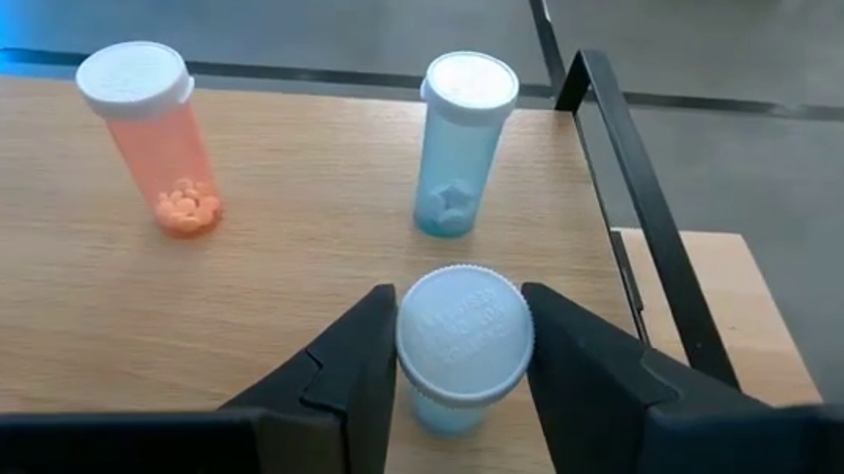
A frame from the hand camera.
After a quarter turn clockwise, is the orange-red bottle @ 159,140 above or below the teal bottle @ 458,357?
above
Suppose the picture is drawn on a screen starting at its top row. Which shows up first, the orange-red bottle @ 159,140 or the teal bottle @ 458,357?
the orange-red bottle
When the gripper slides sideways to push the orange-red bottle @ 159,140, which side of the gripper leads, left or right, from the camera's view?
left
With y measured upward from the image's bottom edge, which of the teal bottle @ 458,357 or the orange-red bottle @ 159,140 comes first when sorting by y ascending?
the teal bottle
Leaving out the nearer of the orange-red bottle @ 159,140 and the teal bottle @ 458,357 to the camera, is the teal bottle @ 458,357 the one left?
no
